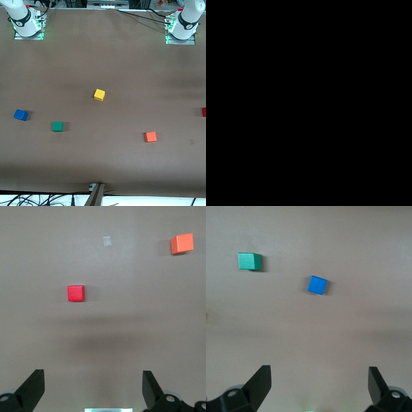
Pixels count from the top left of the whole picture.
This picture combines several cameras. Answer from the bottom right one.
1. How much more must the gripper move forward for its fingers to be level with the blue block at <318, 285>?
approximately 376 millimetres
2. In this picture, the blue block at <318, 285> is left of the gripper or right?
left
